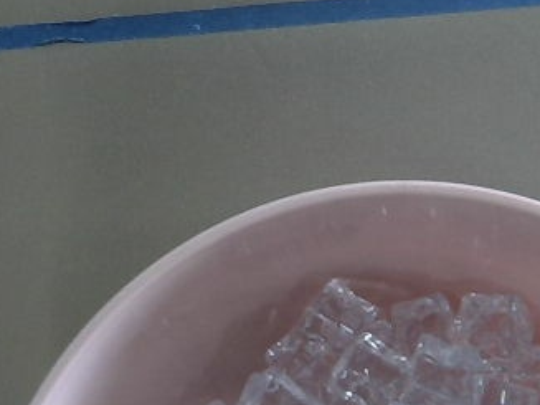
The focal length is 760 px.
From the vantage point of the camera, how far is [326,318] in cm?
24.0

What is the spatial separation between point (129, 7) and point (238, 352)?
15.2cm

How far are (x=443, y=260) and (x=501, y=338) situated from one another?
0.036m

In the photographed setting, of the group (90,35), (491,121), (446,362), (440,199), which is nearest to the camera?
(440,199)

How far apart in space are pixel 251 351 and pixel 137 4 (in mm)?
152

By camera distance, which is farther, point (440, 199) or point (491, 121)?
point (491, 121)

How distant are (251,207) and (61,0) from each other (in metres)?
0.117

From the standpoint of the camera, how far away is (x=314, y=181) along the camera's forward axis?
292mm

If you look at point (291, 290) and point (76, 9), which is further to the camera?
point (76, 9)

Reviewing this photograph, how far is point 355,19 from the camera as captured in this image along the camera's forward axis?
0.304 metres

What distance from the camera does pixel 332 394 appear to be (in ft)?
0.763

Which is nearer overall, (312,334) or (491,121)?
(312,334)

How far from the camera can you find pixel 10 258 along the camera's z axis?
296 millimetres

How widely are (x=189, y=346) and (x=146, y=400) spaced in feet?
0.067

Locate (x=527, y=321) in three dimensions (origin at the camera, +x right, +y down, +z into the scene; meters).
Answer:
(0.079, 0.037, 0.232)

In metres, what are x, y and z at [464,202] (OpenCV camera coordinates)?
(0.048, 0.000, 0.188)

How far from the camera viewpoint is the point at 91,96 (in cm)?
30.7

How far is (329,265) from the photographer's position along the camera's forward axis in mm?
226

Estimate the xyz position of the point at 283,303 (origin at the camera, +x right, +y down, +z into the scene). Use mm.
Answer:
(4, 32, 241)

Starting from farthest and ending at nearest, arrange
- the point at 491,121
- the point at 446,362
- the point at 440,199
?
the point at 491,121 > the point at 446,362 > the point at 440,199

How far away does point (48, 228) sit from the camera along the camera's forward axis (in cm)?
29.7

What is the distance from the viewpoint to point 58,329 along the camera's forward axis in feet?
0.948

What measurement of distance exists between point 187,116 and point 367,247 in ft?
0.380
